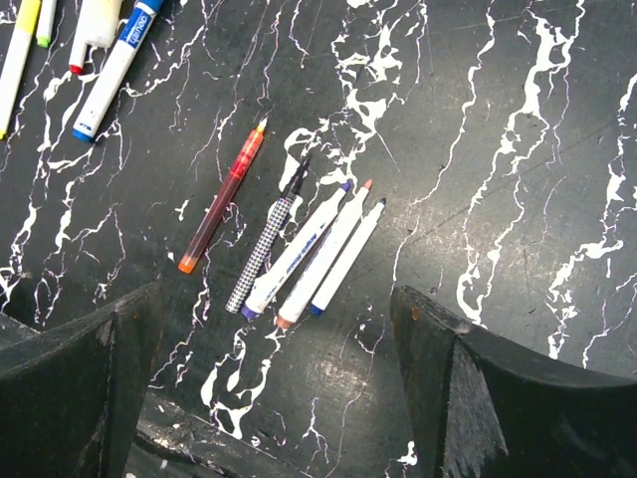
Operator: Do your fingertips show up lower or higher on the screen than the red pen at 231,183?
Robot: The fingertips are lower in the shot.
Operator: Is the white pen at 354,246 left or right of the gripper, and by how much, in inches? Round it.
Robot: Around 2 in right.
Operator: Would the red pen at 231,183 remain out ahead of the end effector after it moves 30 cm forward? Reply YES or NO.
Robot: NO.
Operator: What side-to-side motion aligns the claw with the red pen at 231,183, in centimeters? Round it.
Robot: Should be 4 cm left.
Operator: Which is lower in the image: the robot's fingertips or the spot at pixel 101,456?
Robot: The spot at pixel 101,456 is lower in the image.
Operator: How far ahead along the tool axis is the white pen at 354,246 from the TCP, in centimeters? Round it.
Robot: That'd be 10 cm.
